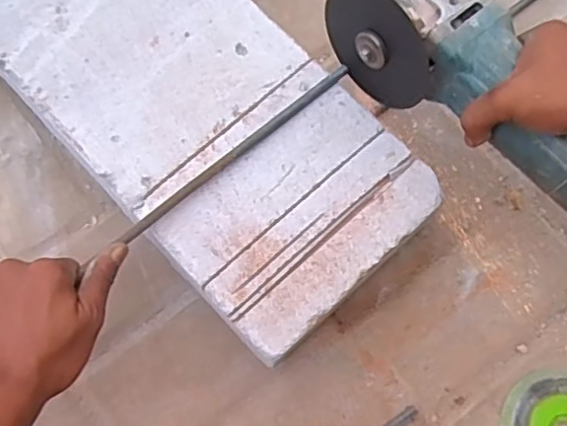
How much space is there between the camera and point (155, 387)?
498 mm

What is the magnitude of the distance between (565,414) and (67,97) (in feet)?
1.596

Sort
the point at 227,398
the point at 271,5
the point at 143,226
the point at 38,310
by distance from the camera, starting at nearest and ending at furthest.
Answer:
the point at 38,310
the point at 143,226
the point at 227,398
the point at 271,5

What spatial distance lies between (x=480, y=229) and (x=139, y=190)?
294mm

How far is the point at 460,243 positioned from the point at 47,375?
0.358 meters

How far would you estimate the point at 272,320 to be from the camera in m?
0.441

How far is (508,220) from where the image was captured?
0.546 m

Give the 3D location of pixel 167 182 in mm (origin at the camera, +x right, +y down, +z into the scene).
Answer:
(-91, -23, 472)

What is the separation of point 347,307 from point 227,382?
4.84 inches

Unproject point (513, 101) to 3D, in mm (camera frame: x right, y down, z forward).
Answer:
(148, -71, 403)

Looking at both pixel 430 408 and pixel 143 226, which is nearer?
pixel 143 226

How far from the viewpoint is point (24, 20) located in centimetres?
51.4

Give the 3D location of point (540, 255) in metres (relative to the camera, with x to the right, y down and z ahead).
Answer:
(0.226, 0.039, 0.542)

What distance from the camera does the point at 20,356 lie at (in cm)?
35.7

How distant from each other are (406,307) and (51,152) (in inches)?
13.80

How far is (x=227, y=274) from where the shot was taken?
0.450 m

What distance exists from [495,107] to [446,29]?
6.7cm

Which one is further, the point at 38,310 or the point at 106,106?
the point at 106,106

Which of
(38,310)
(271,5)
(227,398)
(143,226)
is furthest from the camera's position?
(271,5)

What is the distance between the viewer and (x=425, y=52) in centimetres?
43.8

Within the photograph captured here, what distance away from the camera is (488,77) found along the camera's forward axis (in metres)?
0.430

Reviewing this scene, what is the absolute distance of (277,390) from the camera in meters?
0.502
